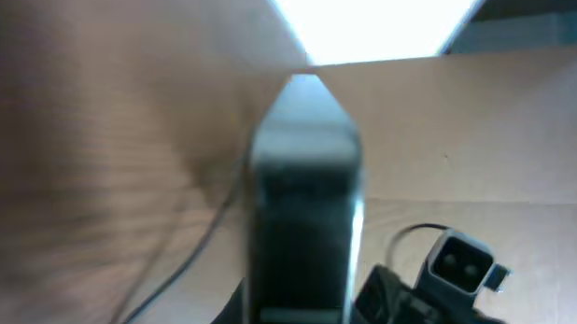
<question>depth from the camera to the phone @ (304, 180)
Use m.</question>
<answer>0.049</answer>
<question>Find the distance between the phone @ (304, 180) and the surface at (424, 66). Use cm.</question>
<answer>92.1</answer>
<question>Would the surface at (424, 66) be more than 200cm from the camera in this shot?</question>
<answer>no</answer>
